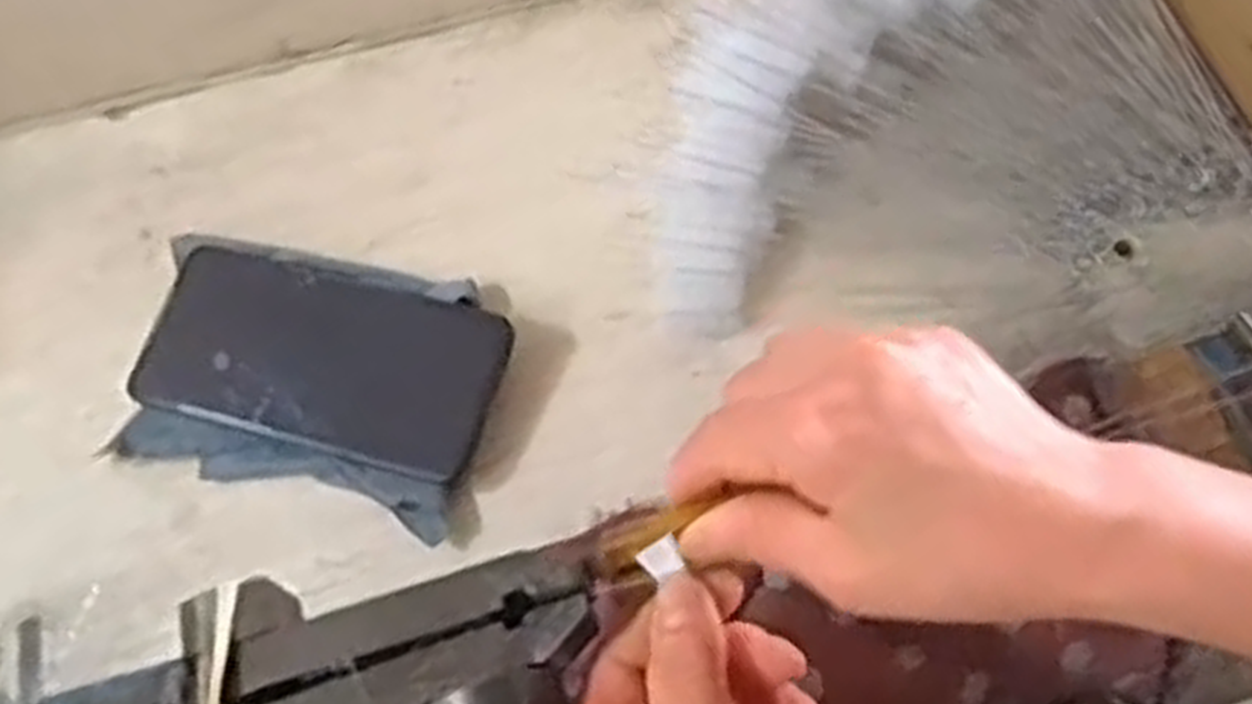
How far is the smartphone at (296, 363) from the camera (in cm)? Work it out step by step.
Opposite edges: (157, 315), (493, 405)
Physical size parallel to the image plane: about 15.6 cm
Apparent size = sqrt((493 - 157)^2 + (405 - 315)^2) = 348 px
Focal length: about 1210 px
Distance = focal length * physical size / apparent size = 1210 * 15.6 / 348 = 54.2 cm
